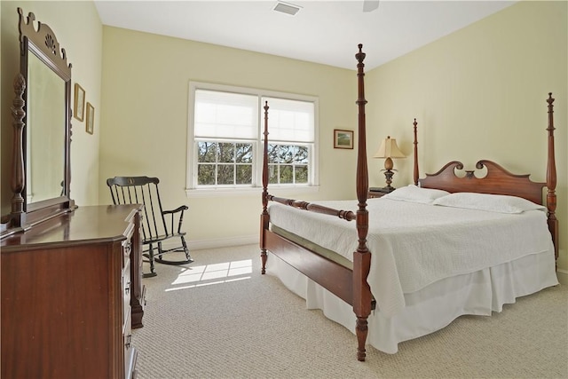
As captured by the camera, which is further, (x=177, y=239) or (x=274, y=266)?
(x=177, y=239)

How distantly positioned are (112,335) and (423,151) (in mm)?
4030

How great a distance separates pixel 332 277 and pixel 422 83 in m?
3.33

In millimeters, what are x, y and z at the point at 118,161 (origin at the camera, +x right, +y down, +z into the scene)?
(-1959, -326, 3555)

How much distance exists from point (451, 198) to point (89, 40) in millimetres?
3839

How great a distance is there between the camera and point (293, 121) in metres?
4.52

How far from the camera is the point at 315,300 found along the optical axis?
2.26m

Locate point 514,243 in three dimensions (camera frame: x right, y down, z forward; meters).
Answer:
(1.76, 0.41, 2.29)

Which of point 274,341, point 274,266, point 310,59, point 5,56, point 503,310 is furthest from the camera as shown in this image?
point 310,59

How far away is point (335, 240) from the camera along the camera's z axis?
1938 mm

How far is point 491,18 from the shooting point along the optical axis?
3.28 m

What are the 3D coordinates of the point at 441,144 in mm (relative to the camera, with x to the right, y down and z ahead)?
(1999, -574, 3811)

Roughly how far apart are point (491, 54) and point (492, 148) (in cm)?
103

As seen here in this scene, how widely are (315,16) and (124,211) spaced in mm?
2836

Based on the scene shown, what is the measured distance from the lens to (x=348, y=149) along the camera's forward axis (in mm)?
4953

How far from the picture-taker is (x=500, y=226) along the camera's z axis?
7.29 ft

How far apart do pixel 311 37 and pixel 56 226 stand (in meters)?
3.50

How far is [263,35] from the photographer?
372cm

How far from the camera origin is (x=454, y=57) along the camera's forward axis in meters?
3.65

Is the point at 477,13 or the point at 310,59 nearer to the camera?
the point at 477,13

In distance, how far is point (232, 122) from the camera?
4.11 meters

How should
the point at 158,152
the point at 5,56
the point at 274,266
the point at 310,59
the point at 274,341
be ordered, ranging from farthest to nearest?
the point at 310,59, the point at 158,152, the point at 274,266, the point at 274,341, the point at 5,56
